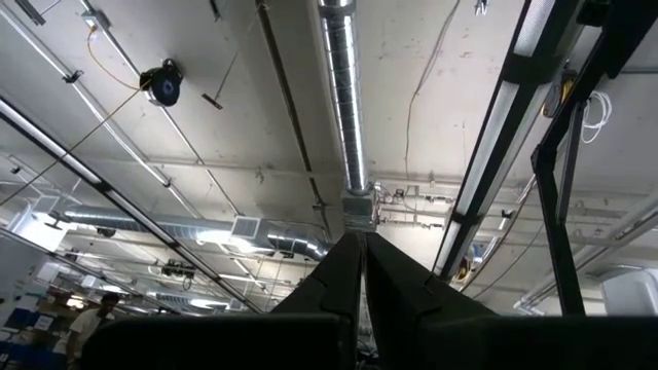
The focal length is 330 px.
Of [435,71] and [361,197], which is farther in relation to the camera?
[361,197]

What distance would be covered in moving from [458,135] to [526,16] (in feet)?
4.36

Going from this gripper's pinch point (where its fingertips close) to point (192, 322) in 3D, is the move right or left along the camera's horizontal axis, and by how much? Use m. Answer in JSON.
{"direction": "left", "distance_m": 0.025}

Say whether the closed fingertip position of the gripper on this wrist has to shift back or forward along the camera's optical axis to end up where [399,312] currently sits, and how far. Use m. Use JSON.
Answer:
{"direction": "back", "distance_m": 0.043}

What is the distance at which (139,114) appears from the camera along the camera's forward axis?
274.0cm

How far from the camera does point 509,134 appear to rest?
158.3 centimetres

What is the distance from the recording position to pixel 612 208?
9.387ft

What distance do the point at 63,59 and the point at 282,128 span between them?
5.258ft

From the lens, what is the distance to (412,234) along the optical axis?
138.80 inches

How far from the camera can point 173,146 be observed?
303.9 centimetres

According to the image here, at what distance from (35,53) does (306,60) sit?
1.93 m

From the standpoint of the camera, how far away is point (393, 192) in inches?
123.19

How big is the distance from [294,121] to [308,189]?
2.934 ft

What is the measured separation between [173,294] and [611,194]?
229.12 inches

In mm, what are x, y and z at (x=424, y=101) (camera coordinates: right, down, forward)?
(630, -592, 2272)

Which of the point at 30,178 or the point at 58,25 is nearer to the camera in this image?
the point at 58,25

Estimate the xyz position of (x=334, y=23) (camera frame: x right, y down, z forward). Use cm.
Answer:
(1.3, -79.1, 159.1)

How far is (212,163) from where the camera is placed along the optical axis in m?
3.16

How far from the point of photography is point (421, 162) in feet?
9.15

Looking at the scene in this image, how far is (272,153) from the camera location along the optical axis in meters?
2.93

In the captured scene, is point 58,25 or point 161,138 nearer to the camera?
point 58,25

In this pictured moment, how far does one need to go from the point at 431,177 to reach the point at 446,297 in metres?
2.97

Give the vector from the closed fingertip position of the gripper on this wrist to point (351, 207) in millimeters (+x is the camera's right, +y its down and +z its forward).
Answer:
(165, 156, 2939)

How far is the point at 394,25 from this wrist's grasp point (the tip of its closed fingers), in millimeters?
2034

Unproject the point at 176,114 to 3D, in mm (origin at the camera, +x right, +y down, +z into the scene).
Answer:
(-1262, -595, 2689)
